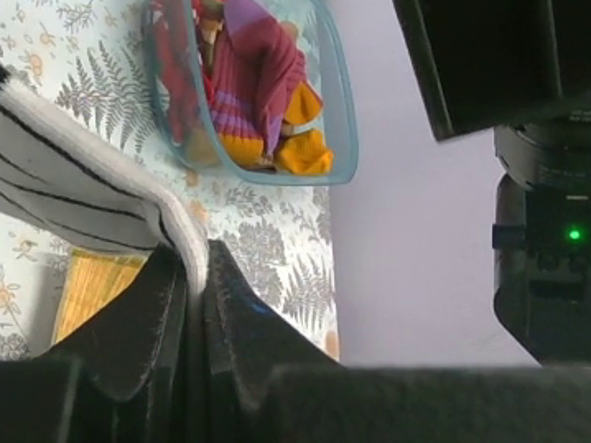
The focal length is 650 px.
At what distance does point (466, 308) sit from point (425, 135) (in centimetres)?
24.6

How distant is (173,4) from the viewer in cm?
55.9

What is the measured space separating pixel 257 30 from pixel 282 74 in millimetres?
47

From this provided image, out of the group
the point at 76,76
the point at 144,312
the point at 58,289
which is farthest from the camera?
the point at 76,76

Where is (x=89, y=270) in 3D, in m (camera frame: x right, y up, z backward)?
(-0.150, -0.036, -0.459)

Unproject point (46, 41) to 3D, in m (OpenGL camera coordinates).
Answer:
(-0.197, 0.143, -0.484)

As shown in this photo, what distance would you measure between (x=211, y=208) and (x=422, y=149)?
394 millimetres

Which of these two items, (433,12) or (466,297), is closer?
(433,12)

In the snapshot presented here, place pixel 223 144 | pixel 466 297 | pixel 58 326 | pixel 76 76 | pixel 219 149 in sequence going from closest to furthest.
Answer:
pixel 58 326 → pixel 76 76 → pixel 219 149 → pixel 223 144 → pixel 466 297

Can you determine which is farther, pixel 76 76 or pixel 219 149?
pixel 219 149

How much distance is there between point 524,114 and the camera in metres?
0.139

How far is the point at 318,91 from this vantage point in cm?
85.8

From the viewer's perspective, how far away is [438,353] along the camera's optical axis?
0.885 meters

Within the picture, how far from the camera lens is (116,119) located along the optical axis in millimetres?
549

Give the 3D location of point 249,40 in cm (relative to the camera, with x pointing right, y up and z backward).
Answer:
(-4.3, 16.9, -59.3)

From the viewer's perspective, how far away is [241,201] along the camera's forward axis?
723mm

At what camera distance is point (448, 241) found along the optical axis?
906 mm

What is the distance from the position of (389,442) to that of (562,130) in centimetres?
19.2

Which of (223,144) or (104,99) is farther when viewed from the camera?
(223,144)

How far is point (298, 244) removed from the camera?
840 millimetres

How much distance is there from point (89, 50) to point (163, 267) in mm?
466

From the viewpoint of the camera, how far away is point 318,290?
873 mm

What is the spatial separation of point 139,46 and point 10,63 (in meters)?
0.163
